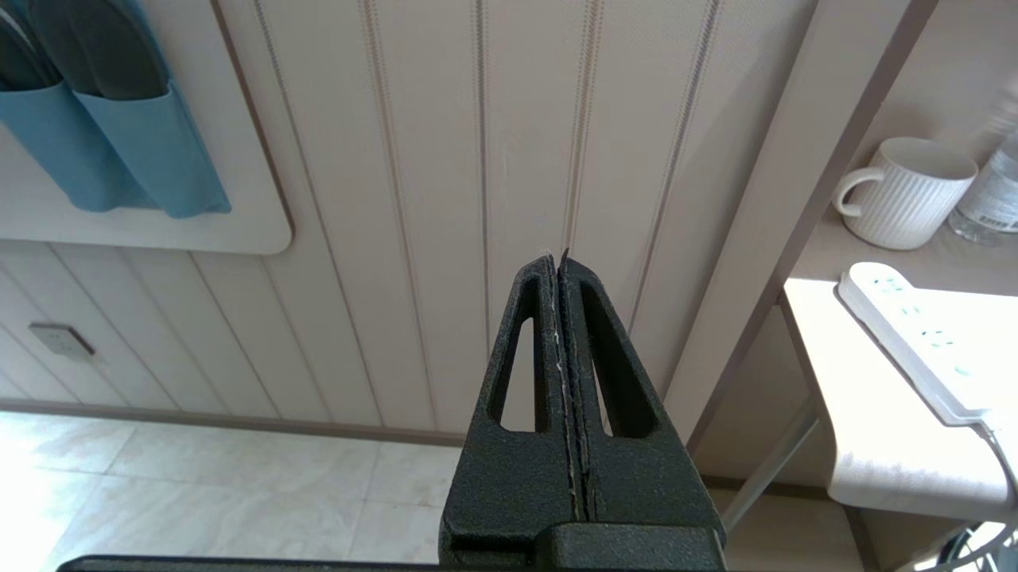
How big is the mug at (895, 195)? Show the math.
Physical size ≈ 12.4 cm
Opposite edges: (863, 239), (935, 142)
Size in the image = √((935 − 863)² + (239 − 142)²) = 121 px
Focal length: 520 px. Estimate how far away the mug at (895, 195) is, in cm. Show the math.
Depth = focal length × physical size ÷ size in the image = 520 × 12.4 ÷ 121 = 53.3 cm
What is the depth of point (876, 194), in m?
0.545
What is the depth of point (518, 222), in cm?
72.6
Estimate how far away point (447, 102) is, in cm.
61.2
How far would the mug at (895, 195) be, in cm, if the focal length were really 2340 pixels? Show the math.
Depth = focal length × physical size ÷ size in the image = 2340 × 12.4 ÷ 121 = 239.8 cm
